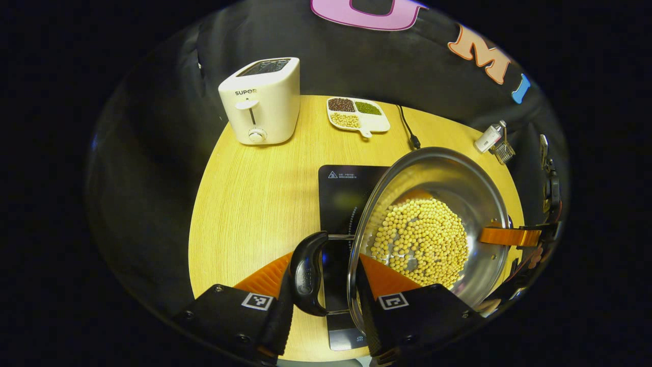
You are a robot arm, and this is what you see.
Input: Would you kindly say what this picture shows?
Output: It shows a wide-angle view of a gripper at a wooden table with a pot of yellow beans, a toaster and a small divided dish.
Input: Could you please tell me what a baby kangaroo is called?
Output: A baby kangaroo is called a joey.
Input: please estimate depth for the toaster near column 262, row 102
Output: 20.8 centimetres
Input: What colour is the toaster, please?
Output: White or cream
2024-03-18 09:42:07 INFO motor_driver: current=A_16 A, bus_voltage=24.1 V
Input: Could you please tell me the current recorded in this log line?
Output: The recorded current is A_16 A.
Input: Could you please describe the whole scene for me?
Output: A gripper with black and orange parts is holding a glass lid by its black handle, next to a metal pot containing many round, pale yellow beans. The pot is on a wooden table, along with a toaster and a divided white dish holding different beans or grains. The surroundings are dark, with some colourful letters visible at the top.
